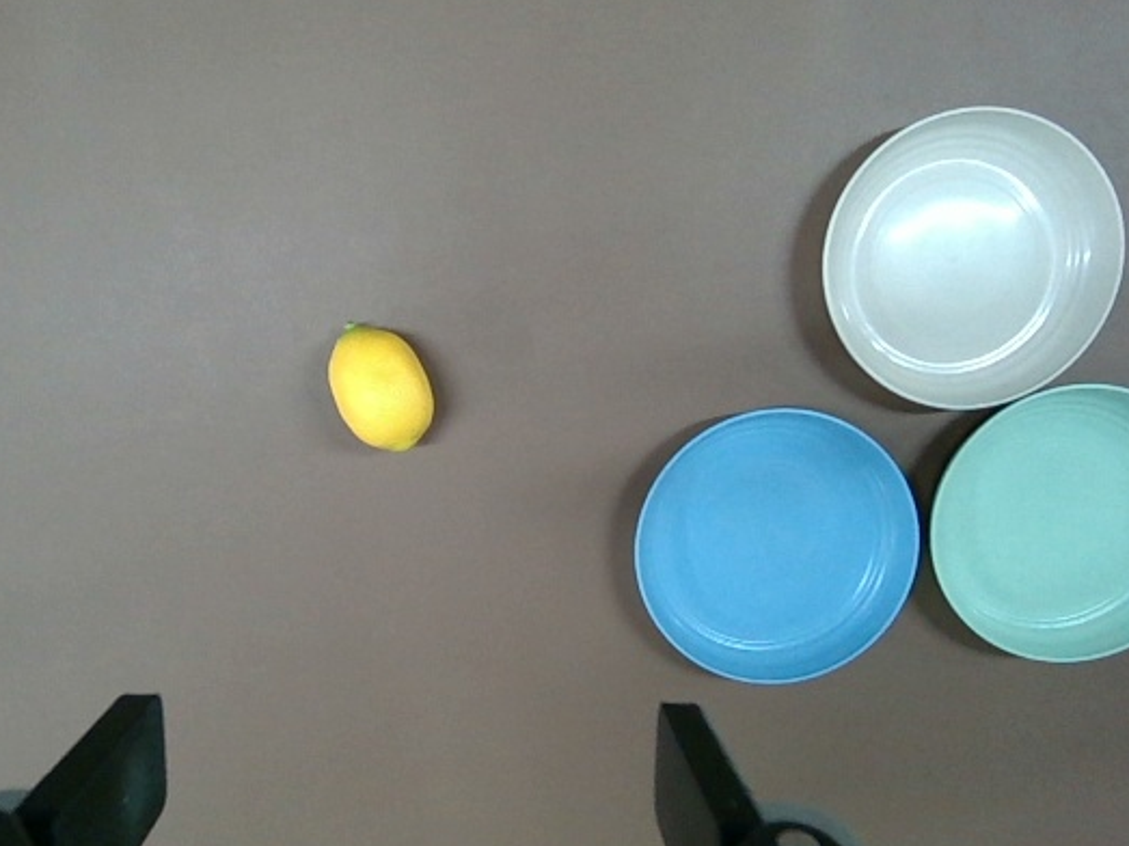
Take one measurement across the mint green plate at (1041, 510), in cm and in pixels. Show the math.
Real size: about 19.0 cm
Edges: (1039, 393), (1039, 659)
Size in pixels = 659 - 393 = 266 px
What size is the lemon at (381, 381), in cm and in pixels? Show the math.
Real size: about 7.8 cm
Edges: (381, 329), (381, 447)
Size in pixels = 447 - 329 = 118 px
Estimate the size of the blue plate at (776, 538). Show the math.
Real size: about 19.6 cm
Edges: (635, 546), (918, 546)
Size in pixels = 918 - 635 = 283 px
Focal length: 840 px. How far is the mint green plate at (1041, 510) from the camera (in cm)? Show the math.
Distance = focal length * real size / size in pixels = 840 * 19.0 / 266 = 60.0 cm
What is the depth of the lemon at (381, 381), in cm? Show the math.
Distance = focal length * real size / size in pixels = 840 * 7.8 / 118 = 55.5 cm
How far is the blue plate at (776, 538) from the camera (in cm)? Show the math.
Distance = focal length * real size / size in pixels = 840 * 19.6 / 283 = 58.2 cm
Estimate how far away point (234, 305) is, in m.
0.594
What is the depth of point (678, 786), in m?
0.136
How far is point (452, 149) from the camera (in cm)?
57.4
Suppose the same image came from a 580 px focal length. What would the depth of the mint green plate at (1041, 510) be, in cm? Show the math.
Distance = focal length * real size / size in pixels = 580 * 19.0 / 266 = 41.4 cm
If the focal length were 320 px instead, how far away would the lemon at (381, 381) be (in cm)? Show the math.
Distance = focal length * real size / size in pixels = 320 * 7.8 / 118 = 21.2 cm
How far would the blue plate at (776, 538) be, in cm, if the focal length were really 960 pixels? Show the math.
Distance = focal length * real size / size in pixels = 960 * 19.6 / 283 = 66.5 cm
